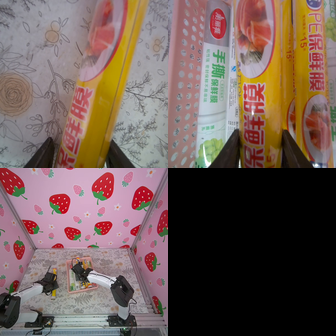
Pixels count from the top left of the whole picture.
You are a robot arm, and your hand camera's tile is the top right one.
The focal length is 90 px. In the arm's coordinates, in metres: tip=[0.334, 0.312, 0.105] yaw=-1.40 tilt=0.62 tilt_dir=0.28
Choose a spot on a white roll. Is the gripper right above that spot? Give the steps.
White roll: pixel (213, 80)
Where the gripper would land: (259, 136)
Gap right in the image: about -0.078 m
Gap up in the image: about 0.061 m
Image right, in the arm's axes = (cos(yaw), sin(yaw)) = (cos(-1.40), sin(-1.40)) = (0.170, -0.985)
Image up, in the arm's axes = (-sin(yaw), cos(yaw)) = (0.985, 0.170)
Move = gap right * image right + gap up * image up = -0.078 * (0.170, -0.985) + 0.061 * (0.985, 0.170) = (0.047, 0.087) m
Target = tip + move = (0.334, 0.312) + (0.047, 0.087) = (0.381, 0.399) m
Length of the move = sqrt(0.047^2 + 0.087^2) = 0.099 m
Lined up (within 0.02 m)? 0.099 >= 0.02, so no
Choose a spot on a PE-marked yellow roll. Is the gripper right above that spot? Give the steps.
PE-marked yellow roll: pixel (314, 65)
Where the gripper would land: (259, 136)
Gap right in the image: about 0.063 m
Gap up in the image: about 0.072 m
Image right, in the arm's axes = (cos(yaw), sin(yaw)) = (cos(-1.40), sin(-1.40)) = (0.170, -0.985)
Image up, in the arm's axes = (-sin(yaw), cos(yaw)) = (0.985, 0.170)
Move = gap right * image right + gap up * image up = 0.063 * (0.170, -0.985) + 0.072 * (0.985, 0.170) = (0.082, -0.050) m
Target = tip + move = (0.334, 0.312) + (0.082, -0.050) = (0.416, 0.262) m
Length of the move = sqrt(0.082^2 + (-0.050)^2) = 0.096 m
Lined up (within 0.02 m)? 0.096 >= 0.02, so no
